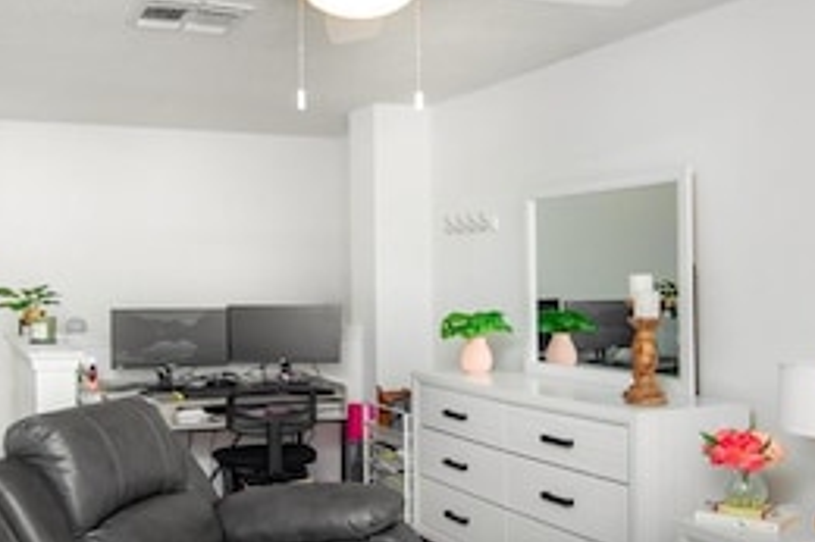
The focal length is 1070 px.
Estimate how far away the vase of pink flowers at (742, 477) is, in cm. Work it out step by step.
Edge pixels: (744, 427), (744, 516)
Physical size ≈ 28.2 cm
Apparent size = 516 - 427 = 89 px
Distance from the camera = focal length · physical size / apparent size = 1070 · 28.2 / 89 = 339.0 cm
